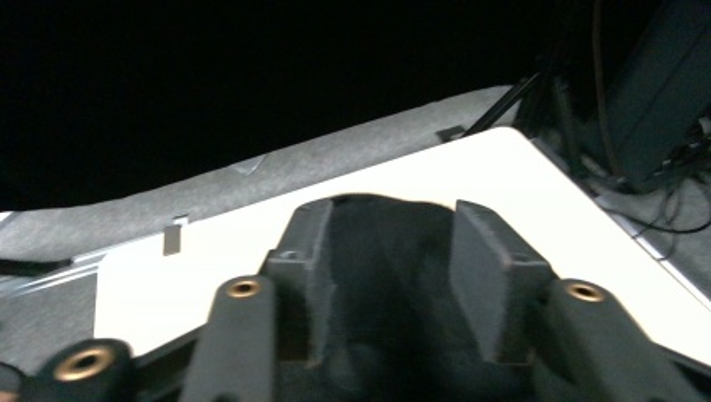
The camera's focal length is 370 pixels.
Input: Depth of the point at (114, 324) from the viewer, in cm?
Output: About 39.3 cm from the camera.
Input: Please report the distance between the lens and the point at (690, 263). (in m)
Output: Around 1.174 m.
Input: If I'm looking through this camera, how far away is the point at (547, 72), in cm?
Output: It's 127.1 cm away.
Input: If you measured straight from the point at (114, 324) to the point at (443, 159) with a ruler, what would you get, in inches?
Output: Straight line: 17.8 in.
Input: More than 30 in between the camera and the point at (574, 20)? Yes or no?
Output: Yes.
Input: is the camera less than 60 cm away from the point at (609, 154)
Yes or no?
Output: No.
